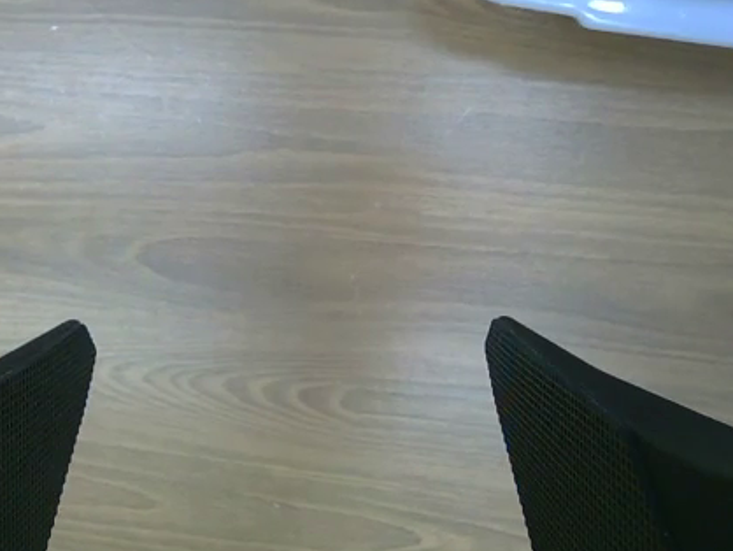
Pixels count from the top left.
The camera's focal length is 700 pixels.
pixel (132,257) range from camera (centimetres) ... 37
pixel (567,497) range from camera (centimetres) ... 11
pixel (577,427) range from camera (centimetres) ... 10
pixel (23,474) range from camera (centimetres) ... 11
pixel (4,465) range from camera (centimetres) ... 11
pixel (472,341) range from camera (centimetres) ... 37
